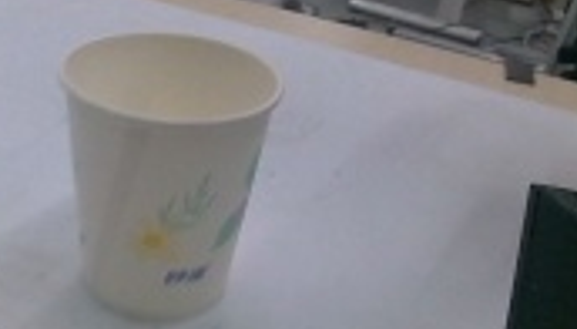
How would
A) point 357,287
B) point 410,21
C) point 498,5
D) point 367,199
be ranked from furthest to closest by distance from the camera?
point 498,5 > point 410,21 > point 367,199 > point 357,287

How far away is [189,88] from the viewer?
0.849ft

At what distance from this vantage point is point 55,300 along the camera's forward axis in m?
0.245

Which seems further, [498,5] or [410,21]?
[498,5]

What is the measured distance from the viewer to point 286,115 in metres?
0.409

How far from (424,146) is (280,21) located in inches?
9.28

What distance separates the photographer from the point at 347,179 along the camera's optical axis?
13.99 inches

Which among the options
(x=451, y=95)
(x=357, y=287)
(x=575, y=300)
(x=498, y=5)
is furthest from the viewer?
(x=498, y=5)

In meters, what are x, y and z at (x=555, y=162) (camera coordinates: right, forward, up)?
(0.138, 0.410, 0.000)

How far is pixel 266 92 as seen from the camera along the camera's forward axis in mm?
237

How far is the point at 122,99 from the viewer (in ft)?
0.835

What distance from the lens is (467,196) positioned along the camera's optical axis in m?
0.361

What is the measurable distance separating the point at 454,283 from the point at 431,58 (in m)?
0.298

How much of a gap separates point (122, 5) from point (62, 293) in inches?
13.38

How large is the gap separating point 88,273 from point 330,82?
0.820ft

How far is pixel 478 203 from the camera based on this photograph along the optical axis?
35.6 cm

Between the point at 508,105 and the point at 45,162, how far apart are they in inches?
11.30

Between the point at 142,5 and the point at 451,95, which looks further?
the point at 142,5

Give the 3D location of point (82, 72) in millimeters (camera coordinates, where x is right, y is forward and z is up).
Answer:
(-68, 236, 31)

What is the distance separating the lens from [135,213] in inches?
8.59

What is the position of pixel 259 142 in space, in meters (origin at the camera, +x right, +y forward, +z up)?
(-0.010, 0.227, 0.007)

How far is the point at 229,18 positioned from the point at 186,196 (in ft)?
1.230

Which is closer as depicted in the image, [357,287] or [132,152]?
[132,152]
